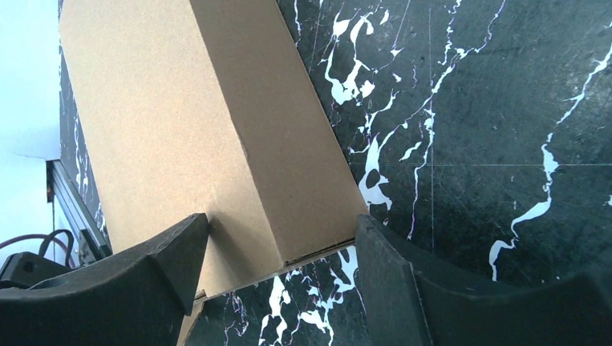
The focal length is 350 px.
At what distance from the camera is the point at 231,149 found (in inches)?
5.51

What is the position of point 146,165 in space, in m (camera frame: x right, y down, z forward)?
(-0.090, -0.004, 0.193)

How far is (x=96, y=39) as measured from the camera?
229 millimetres

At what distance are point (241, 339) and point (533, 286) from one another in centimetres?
20.4

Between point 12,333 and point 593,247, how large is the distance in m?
0.146

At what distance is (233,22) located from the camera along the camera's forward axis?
0.164m

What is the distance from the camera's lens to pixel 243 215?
13.8 centimetres

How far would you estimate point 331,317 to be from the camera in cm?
19.0

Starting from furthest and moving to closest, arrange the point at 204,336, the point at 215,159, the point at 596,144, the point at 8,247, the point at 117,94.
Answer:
1. the point at 8,247
2. the point at 204,336
3. the point at 117,94
4. the point at 215,159
5. the point at 596,144

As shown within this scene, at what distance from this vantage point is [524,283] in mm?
124

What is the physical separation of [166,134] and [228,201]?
0.189ft

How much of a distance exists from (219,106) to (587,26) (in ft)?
0.417

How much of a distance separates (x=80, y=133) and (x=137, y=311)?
531 millimetres

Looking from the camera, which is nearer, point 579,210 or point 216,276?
point 579,210

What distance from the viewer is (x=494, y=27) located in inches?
4.87

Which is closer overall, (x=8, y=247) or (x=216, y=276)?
(x=216, y=276)

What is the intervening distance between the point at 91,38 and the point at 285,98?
0.165 m

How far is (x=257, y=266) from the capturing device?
135 mm

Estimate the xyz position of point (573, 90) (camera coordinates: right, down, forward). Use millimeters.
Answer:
(83, -26, 110)

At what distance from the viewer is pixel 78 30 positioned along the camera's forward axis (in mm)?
252

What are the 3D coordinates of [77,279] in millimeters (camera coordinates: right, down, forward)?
(-52, 24, 76)

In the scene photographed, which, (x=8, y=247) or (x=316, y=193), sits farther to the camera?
(x=8, y=247)

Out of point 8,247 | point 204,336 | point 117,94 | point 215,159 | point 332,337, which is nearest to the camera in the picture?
point 215,159
